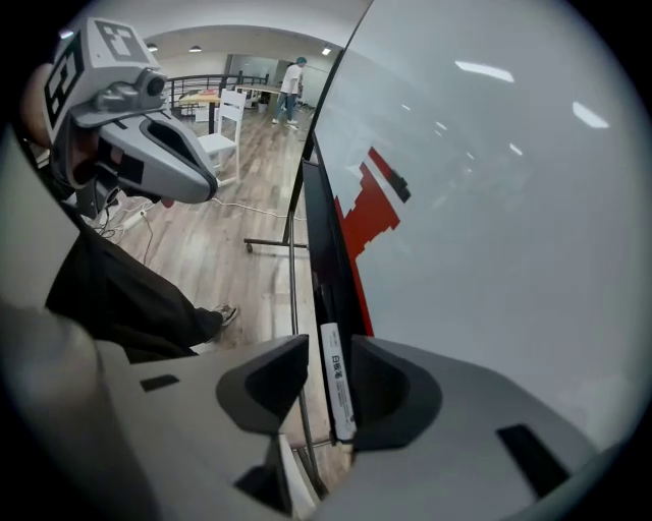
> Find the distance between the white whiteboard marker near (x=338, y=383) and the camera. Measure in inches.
About 4.4 inches.
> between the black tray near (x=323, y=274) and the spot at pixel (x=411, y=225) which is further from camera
The black tray near (x=323, y=274), it's more distant.
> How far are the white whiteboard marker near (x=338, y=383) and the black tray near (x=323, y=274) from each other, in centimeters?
approx 10.9 centimeters
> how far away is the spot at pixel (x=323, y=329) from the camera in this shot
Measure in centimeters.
Estimated at 13.5 centimeters.
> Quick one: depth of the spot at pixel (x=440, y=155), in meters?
0.077 meters from the camera.
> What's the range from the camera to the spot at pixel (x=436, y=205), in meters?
About 0.085 meters.
